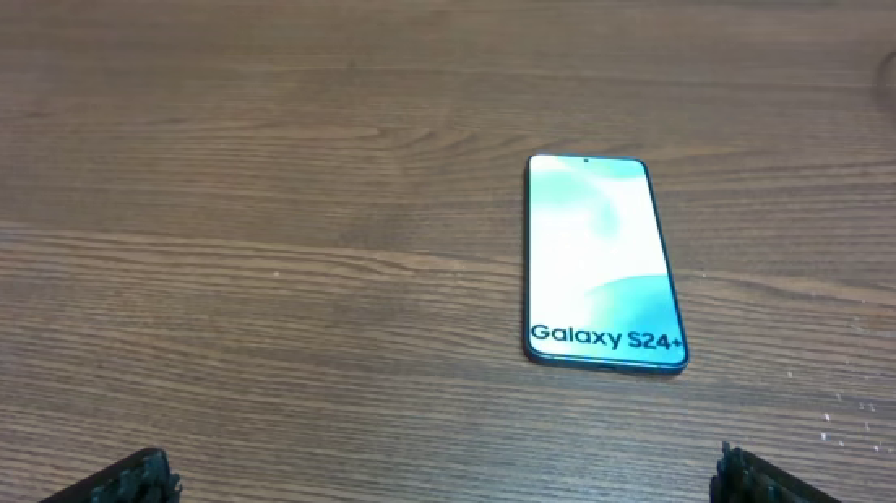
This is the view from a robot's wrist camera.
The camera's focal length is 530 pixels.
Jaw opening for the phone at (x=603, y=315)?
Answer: 7.4cm
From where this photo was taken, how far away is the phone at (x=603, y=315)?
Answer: 25.6cm
